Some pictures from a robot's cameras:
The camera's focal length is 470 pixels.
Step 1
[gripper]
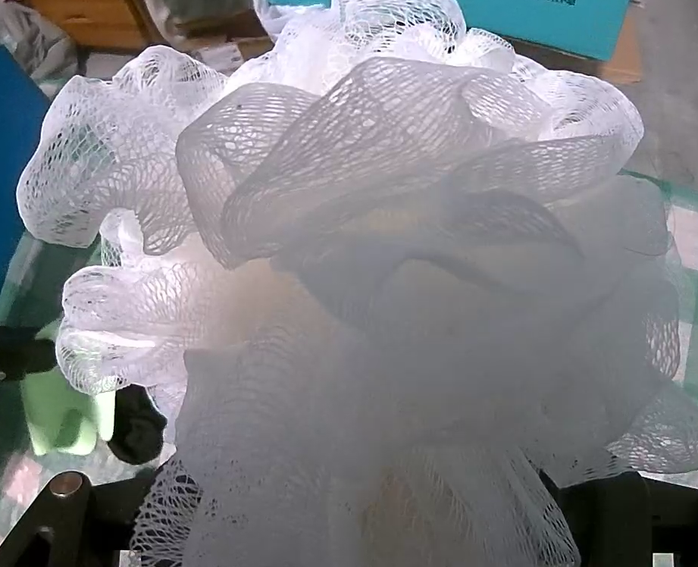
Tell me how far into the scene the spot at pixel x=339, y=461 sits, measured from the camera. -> 0.065 m
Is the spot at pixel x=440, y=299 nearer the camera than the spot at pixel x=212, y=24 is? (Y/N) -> Y
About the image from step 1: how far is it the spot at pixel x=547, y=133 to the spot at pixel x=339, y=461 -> 0.062 m
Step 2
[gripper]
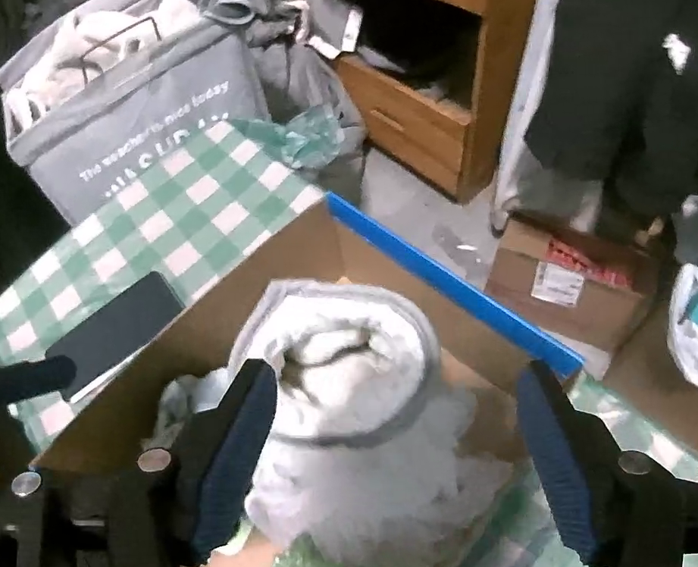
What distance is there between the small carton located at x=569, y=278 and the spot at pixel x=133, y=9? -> 0.803 m
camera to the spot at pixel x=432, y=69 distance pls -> 0.993 m
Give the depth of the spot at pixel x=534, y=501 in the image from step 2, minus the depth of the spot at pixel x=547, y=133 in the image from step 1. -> 0.231 m
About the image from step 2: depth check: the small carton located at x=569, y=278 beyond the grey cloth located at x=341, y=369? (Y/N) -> Y
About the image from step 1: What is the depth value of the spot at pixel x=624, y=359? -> 0.069 m
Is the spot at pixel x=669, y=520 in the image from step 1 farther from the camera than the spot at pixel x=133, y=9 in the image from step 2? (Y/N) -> N
